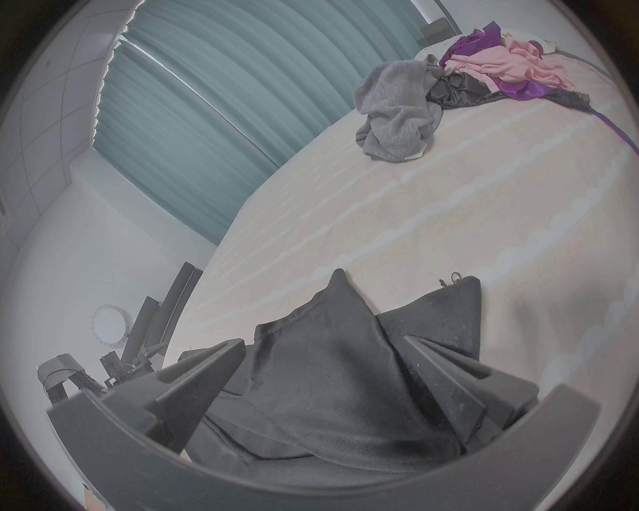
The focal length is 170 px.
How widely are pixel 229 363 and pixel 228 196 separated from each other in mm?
2139

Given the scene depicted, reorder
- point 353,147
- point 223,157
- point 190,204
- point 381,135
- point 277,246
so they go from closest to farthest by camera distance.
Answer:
point 381,135
point 277,246
point 353,147
point 223,157
point 190,204

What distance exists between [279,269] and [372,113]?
28.8cm

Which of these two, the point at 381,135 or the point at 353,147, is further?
the point at 353,147

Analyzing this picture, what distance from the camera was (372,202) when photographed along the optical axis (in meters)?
0.210

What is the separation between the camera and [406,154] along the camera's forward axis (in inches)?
7.68

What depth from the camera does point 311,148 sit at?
0.762 meters

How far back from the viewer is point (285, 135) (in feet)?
4.142

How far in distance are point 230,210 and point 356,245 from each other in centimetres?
218.1

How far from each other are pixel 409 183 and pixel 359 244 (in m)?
0.097

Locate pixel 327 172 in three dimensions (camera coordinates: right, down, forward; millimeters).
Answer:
(21, -193, 378)

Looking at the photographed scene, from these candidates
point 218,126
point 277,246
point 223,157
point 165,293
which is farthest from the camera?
point 165,293

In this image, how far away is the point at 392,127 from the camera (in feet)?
0.593

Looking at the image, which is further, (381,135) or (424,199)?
(381,135)

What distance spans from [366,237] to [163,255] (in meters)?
2.602

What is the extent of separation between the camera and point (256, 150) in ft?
4.545

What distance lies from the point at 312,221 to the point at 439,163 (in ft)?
0.673

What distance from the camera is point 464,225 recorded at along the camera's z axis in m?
0.113

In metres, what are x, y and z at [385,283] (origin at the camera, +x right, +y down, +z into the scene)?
(0.056, 0.023, 0.138)

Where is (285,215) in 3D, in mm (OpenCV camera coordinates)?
(-80, -96, 399)

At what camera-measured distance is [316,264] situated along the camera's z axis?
21.5 cm

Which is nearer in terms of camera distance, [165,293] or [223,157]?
[223,157]

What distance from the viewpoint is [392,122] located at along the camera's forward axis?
17.8 cm
